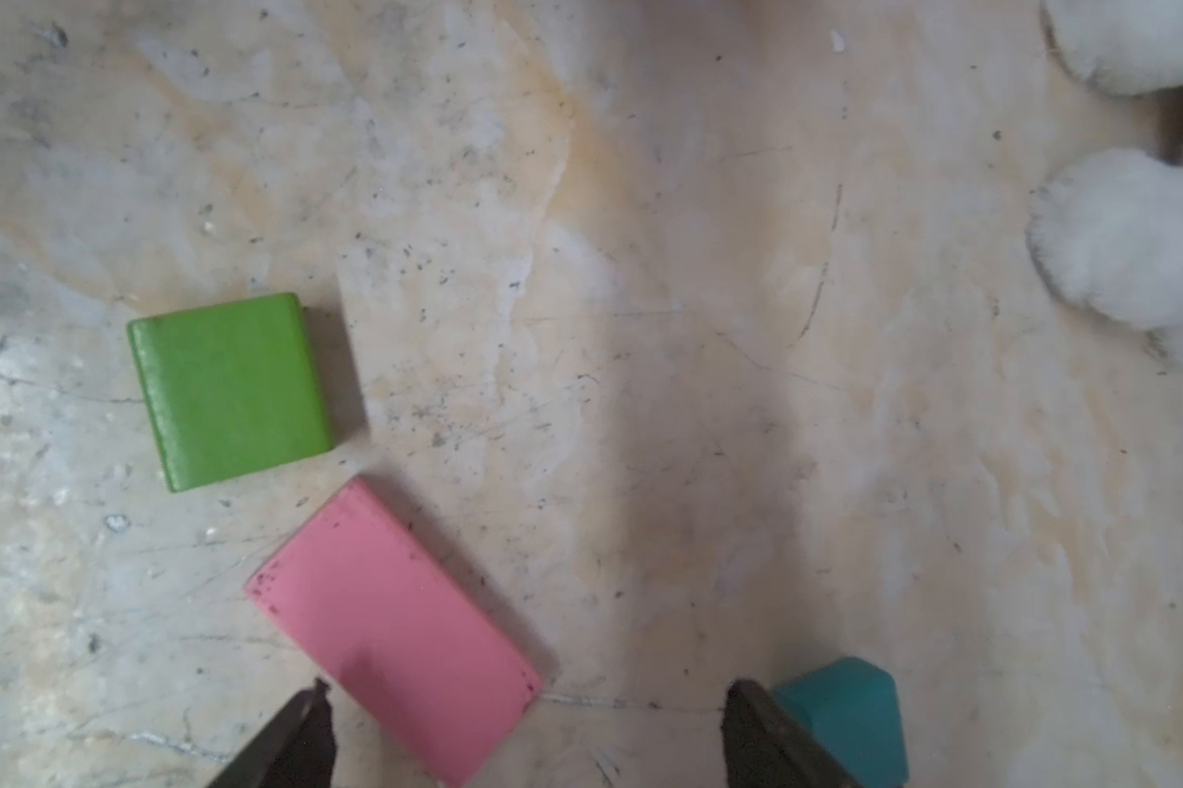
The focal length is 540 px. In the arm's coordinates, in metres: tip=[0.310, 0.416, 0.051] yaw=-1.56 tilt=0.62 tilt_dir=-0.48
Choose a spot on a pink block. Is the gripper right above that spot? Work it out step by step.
Pink block: pixel (397, 629)
Where the gripper would land: (491, 688)
Offset right in the picture: about -0.020 m
Offset up in the picture: about 0.013 m
Picture right, in the arm's axes = (cos(yaw), sin(yaw)) = (cos(-1.56), sin(-1.56)) = (0.011, -1.000)
Picture up, in the arm's axes = (-sin(yaw), cos(yaw)) = (1.000, 0.011)
Move = offset right * picture right + offset up * picture up = -0.020 * (0.011, -1.000) + 0.013 * (1.000, 0.011) = (0.013, 0.020) m
New position = tip + move = (0.310, 0.416) + (0.013, 0.020) = (0.323, 0.436) m
Distance to move = sqrt(0.013^2 + 0.020^2) = 0.024 m
Lined up (within 0.02 m)? 0.024 >= 0.02, so no
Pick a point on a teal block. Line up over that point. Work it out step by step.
Teal block: pixel (845, 717)
Where the gripper would land: (491, 688)
Offset right in the picture: about 0.098 m
Offset up in the picture: about -0.017 m
Picture right, in the arm's axes = (cos(yaw), sin(yaw)) = (cos(-1.56), sin(-1.56)) = (0.011, -1.000)
Picture up, in the arm's axes = (-sin(yaw), cos(yaw)) = (1.000, 0.011)
Move = offset right * picture right + offset up * picture up = 0.098 * (0.011, -1.000) + (-0.017) * (1.000, 0.011) = (-0.016, -0.098) m
New position = tip + move = (0.310, 0.416) + (-0.016, -0.098) = (0.294, 0.318) m
Distance to move = sqrt((-0.016)^2 + (-0.098)^2) = 0.099 m
Lined up before the move (within 0.02 m)? 0.099 >= 0.02, so no
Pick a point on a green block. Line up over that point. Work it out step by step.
Green block: pixel (231, 393)
Where the gripper would land: (491, 688)
Offset right in the picture: about -0.052 m
Offset up in the picture: about 0.057 m
Picture right, in the arm's axes = (cos(yaw), sin(yaw)) = (cos(-1.56), sin(-1.56)) = (0.011, -1.000)
Picture up, in the arm's axes = (-sin(yaw), cos(yaw)) = (1.000, 0.011)
Move = offset right * picture right + offset up * picture up = -0.052 * (0.011, -1.000) + 0.057 * (1.000, 0.011) = (0.056, 0.053) m
New position = tip + move = (0.310, 0.416) + (0.056, 0.053) = (0.366, 0.469) m
Distance to move = sqrt(0.056^2 + 0.053^2) = 0.077 m
Lined up before the move (within 0.02 m)? 0.077 >= 0.02, so no
